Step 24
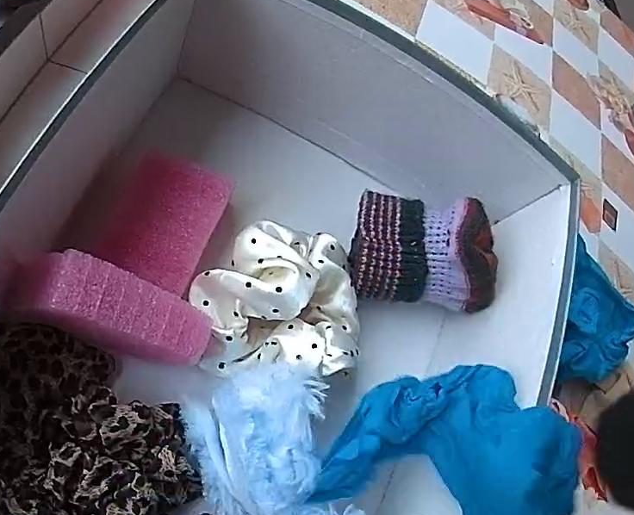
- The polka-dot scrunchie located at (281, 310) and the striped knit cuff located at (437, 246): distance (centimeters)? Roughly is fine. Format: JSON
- {"value_cm": 9}
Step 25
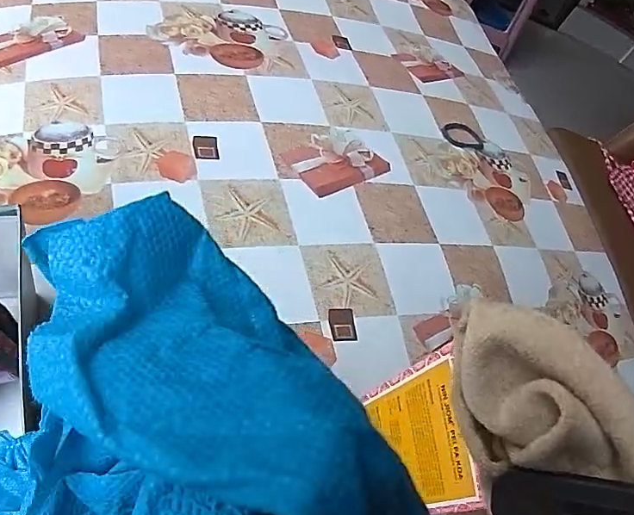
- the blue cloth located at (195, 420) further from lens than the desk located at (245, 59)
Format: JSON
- {"value": false}
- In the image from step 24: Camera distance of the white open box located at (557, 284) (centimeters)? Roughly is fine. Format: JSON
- {"value_cm": 22}
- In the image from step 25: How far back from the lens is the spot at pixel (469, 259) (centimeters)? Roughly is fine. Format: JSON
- {"value_cm": 46}
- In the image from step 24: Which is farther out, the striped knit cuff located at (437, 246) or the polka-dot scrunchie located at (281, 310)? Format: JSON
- {"value": "striped knit cuff"}
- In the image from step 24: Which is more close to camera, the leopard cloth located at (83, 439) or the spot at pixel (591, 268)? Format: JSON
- {"value": "leopard cloth located at (83, 439)"}
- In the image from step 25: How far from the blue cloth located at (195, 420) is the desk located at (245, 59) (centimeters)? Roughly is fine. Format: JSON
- {"value_cm": 49}
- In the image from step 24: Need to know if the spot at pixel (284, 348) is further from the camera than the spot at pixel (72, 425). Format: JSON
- {"value": true}
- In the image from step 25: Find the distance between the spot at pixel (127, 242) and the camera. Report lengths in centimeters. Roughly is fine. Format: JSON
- {"value_cm": 8}
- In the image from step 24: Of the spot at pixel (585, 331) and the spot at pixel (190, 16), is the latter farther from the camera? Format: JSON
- {"value": false}
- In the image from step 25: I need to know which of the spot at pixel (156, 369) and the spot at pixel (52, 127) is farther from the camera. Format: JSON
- {"value": "spot at pixel (52, 127)"}
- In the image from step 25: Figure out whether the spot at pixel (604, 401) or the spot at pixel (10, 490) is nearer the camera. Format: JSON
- {"value": "spot at pixel (604, 401)"}
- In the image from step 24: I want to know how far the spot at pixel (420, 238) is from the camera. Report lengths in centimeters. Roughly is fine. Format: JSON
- {"value_cm": 25}
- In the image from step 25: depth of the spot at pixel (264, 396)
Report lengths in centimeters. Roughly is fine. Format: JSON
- {"value_cm": 7}
